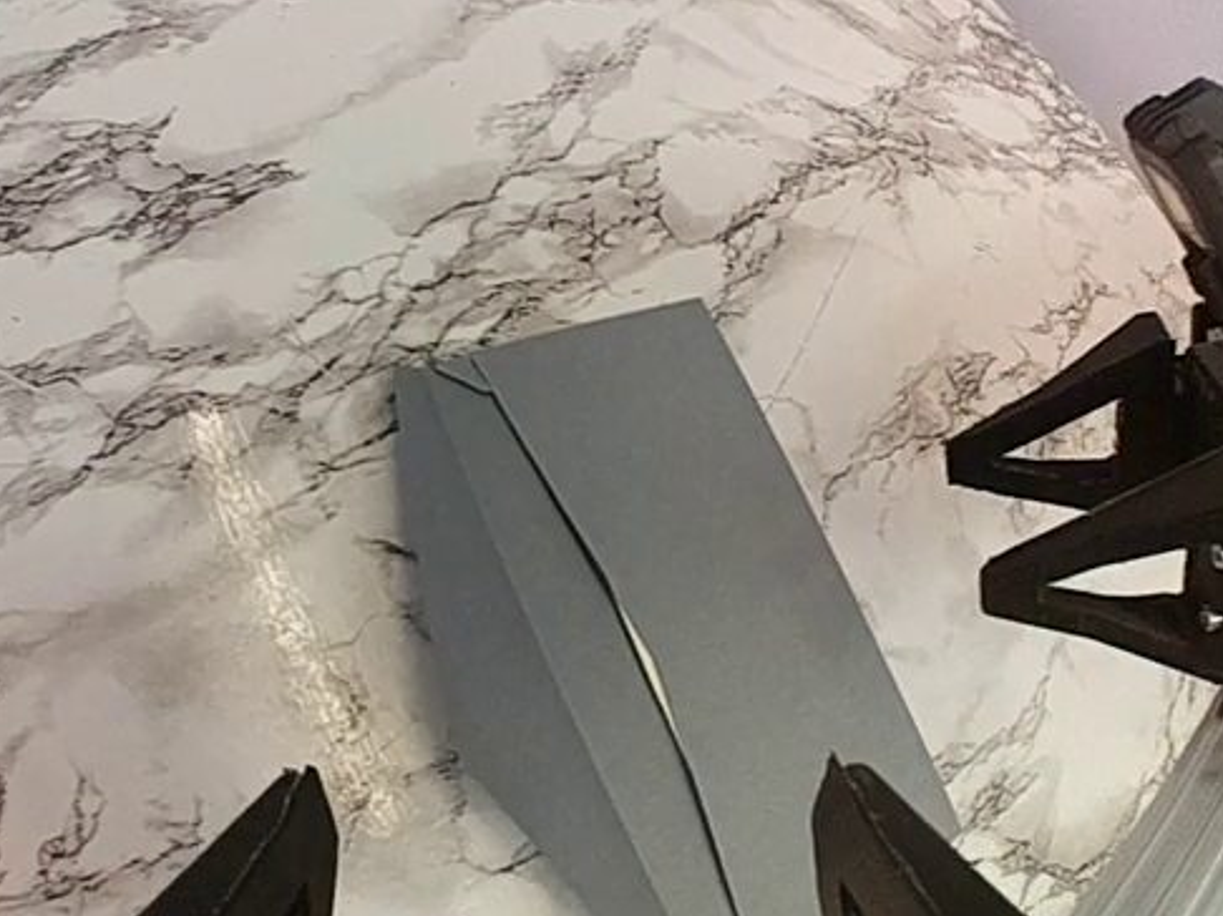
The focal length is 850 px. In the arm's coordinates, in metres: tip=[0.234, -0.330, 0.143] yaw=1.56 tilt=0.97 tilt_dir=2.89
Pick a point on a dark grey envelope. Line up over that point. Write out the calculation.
Dark grey envelope: pixel (610, 522)
Where the gripper would land: (412, 805)
Error right in the picture ≈ 0.056 m
Error up in the picture ≈ 0.087 m
Picture right, in the arm's axes = (cos(yaw), sin(yaw)) = (cos(1.56), sin(1.56)) = (0.011, 1.000)
Picture up, in the arm's axes = (-sin(yaw), cos(yaw)) = (-1.000, 0.011)
Move = error right × picture right + error up × picture up = 0.056 × (0.011, 1.000) + 0.087 × (-1.000, 0.011) = (-0.086, 0.057) m
Target = tip + move = (0.234, -0.330) + (-0.086, 0.057) = (0.148, -0.273) m
Length of the move = √((-0.086)² + 0.057²) = 0.103 m
Lined up before moving (within 0.02 m)? 0.103 ≥ 0.02, so no
